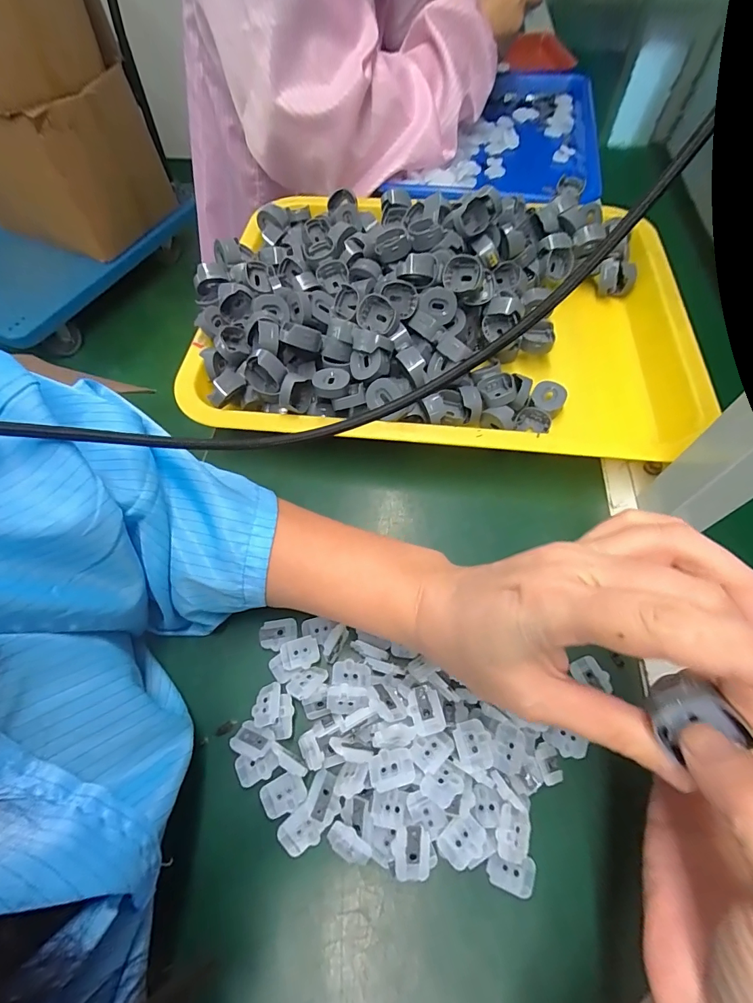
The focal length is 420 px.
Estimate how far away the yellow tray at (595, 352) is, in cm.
35.4
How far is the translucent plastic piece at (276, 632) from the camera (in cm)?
25.2
